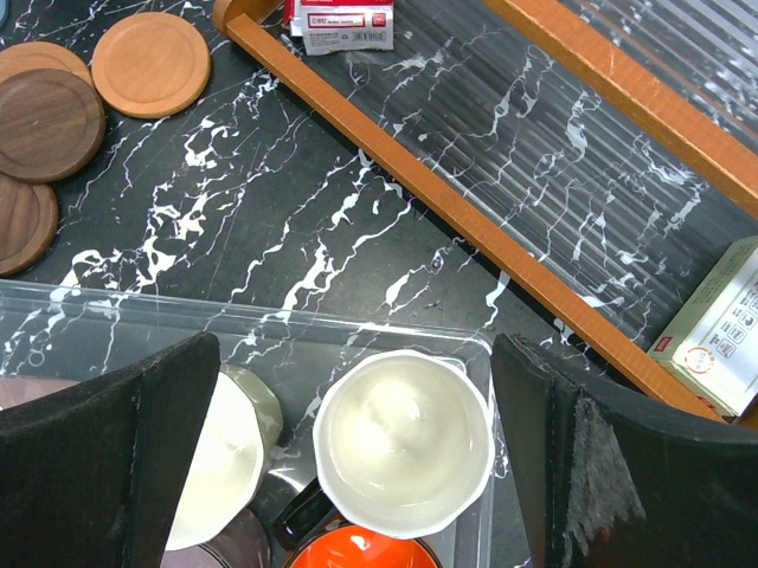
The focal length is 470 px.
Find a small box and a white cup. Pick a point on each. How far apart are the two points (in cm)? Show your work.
Small box: at (706, 348), depth: about 29.7 cm
White cup: at (404, 443), depth: about 23.4 cm
Gap in the image plane: about 20.2 cm
Depth gap = 29.7 - 23.4 = 6.3 cm
Total distance = sqrt(gap in the image plane^2 + depth gap^2) = sqrt(20.2^2 + 6.3^2) = 21.2 cm
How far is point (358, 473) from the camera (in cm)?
22.3
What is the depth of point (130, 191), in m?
0.347
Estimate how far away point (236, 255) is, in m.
0.341
